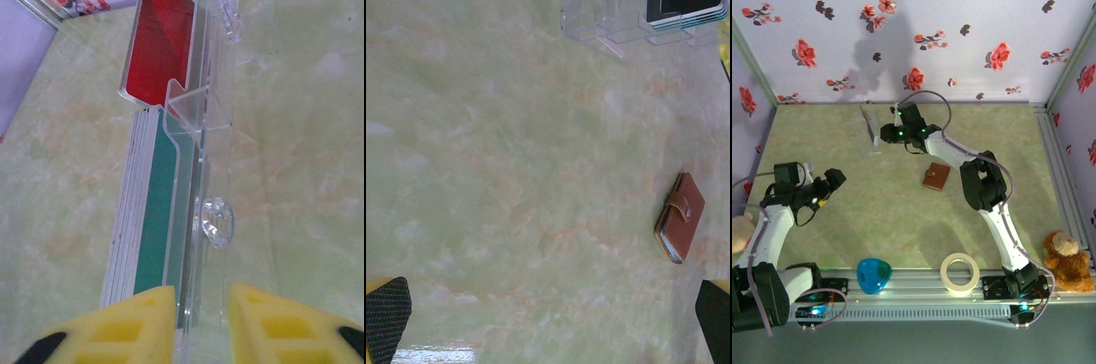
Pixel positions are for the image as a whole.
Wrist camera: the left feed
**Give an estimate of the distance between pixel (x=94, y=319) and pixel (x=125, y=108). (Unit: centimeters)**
Approximately 26.5 centimeters.

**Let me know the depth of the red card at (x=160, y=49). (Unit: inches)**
Approximately 6.2 inches.

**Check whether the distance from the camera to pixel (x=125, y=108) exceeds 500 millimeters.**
No.

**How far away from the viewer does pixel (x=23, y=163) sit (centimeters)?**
Approximately 40.7 centimeters.

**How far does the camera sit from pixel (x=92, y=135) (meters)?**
Approximately 0.329 meters.

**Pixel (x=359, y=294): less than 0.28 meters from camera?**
Yes.

